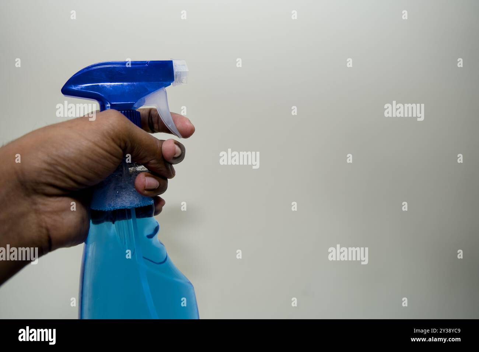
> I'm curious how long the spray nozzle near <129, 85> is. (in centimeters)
9.0 cm
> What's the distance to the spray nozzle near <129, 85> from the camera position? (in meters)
0.420 m
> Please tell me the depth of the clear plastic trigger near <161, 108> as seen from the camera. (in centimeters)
43.6 cm
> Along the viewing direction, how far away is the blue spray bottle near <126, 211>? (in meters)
0.429 m
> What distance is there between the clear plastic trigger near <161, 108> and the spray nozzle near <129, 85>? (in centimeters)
3.1 cm
